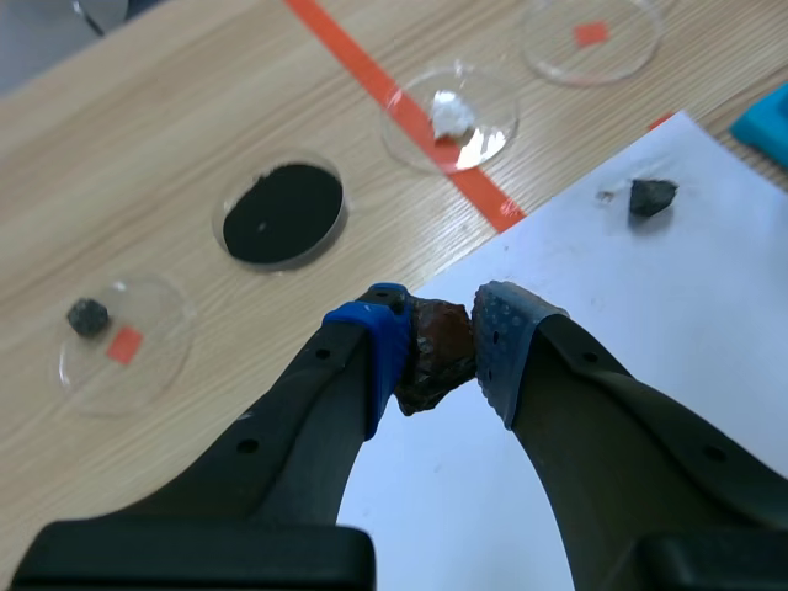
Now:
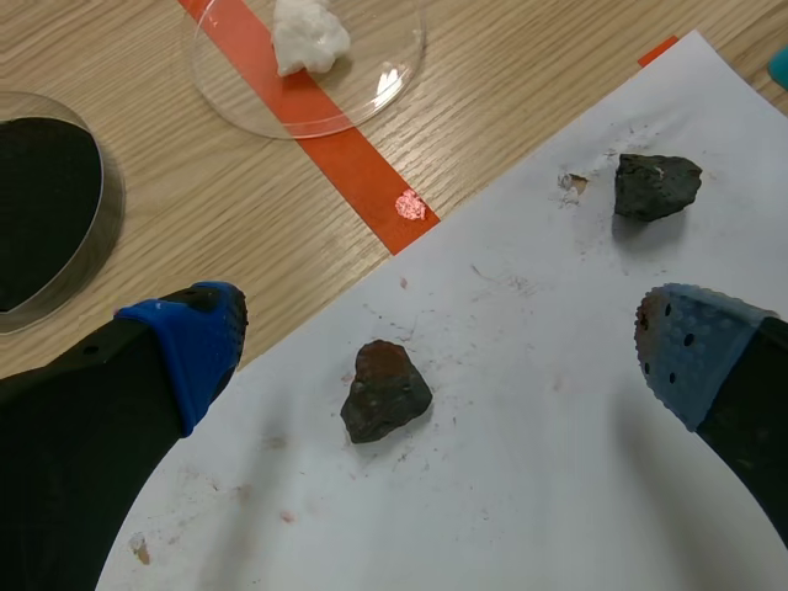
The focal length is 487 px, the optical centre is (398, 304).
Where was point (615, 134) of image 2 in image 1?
[631, 169]
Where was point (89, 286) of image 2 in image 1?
[331, 249]
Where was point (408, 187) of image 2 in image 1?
[508, 199]
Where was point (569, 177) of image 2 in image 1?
[602, 193]
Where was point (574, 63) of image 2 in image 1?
[608, 129]
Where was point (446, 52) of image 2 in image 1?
[531, 124]
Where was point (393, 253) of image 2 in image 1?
[499, 233]
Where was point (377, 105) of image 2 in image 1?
[490, 154]
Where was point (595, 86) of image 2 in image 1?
[620, 142]
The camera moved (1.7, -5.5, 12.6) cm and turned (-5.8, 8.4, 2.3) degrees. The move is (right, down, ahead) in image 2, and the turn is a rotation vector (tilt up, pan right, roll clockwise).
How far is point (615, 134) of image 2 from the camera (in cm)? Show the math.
In image 1: (631, 169)
Lens distortion: small
With the camera's turn undone = (631, 169) rotated by (5.8, -8.4, -2.3) degrees = (548, 116)
Parallax in x = 548 - 615 = -67 px
Pixels from centre = 548 - 398 = 150 px
Depth = (focal length * move right - pixels from centre * move ahead) / parallax = (487 * 1.7 - 150 * 12.6) / (-67) = (827.9 - 1890) / (-67) = -1062.1 / (-67) = 15.9 cm
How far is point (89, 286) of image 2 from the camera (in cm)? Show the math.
In image 1: (331, 249)
Lens distortion: small
With the camera's turn undone = (331, 249) rotated by (5.8, -8.4, -2.3) degrees = (251, 200)
Parallax in x = 251 - 89 = 162 px
Pixels from centre = 251 - 398 = -147 px
Depth = (focal length * move right - pixels from centre * move ahead) / parallax = (487 * 1.7 - (-147) * 12.6) / 162 = (827.9 - (-1852.2)) / 162 = 2680.1 / 162 = 16.5 cm
